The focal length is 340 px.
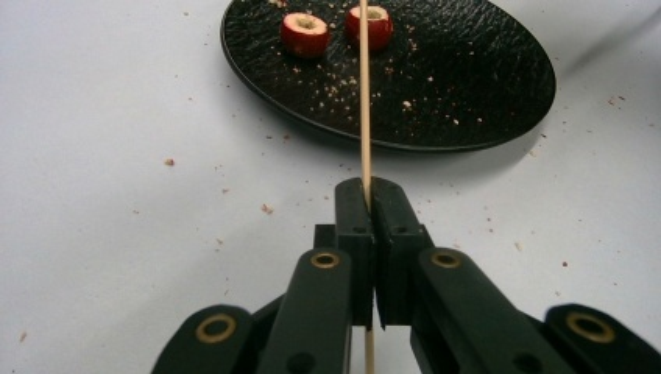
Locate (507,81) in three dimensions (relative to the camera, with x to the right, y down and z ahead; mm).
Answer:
(111, -66, 211)

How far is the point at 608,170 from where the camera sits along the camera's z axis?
19.3 centimetres

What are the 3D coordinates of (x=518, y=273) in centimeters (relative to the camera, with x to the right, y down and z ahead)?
(8.2, 3.8, 14.7)

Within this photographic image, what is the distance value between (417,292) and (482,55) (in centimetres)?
21.8

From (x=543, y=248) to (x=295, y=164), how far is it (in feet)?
0.41

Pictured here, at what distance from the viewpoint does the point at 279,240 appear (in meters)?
0.14

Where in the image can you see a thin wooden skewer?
(364,102)

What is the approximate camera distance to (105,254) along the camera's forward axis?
5.24 inches

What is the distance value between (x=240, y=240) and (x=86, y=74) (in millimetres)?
147

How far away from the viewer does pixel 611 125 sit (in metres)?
0.22

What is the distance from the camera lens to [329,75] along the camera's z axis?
0.663ft

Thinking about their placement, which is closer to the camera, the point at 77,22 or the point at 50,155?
the point at 50,155

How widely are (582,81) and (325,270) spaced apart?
277 mm

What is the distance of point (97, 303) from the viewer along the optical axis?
0.400 ft

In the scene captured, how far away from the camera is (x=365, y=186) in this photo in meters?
0.09

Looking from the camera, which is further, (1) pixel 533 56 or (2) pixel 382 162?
(1) pixel 533 56

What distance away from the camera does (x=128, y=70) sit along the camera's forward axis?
0.660ft

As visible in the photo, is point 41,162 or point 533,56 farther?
point 533,56

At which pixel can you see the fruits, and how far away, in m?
(304, 33), 0.193 m
